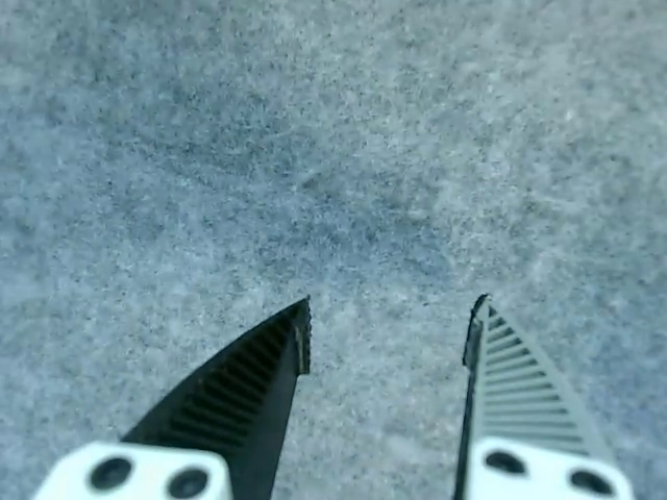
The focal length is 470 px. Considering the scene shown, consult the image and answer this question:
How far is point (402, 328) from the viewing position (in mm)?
137

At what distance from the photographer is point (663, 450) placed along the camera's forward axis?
5.37 inches

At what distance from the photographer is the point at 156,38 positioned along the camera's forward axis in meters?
0.138

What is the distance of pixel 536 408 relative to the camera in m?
0.087

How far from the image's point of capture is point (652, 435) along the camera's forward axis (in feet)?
0.447

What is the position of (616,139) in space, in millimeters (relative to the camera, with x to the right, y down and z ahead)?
(81, -32, 135)

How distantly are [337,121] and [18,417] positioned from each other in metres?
0.133

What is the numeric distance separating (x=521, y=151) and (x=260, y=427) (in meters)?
0.103

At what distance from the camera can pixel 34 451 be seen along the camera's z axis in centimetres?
14.6

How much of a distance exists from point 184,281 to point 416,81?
0.089 m

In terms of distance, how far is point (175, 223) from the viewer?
140mm

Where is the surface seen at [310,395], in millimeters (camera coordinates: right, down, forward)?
(-7, 42, 140)

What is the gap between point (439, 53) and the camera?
0.134 m

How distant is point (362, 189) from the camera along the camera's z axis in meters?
0.136

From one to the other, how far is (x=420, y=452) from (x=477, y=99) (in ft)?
0.341

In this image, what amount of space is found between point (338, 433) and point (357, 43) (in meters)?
0.114

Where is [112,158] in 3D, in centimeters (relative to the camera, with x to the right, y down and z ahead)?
(-6.6, -2.8, 14.1)

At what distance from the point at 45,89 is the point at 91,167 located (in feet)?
0.090
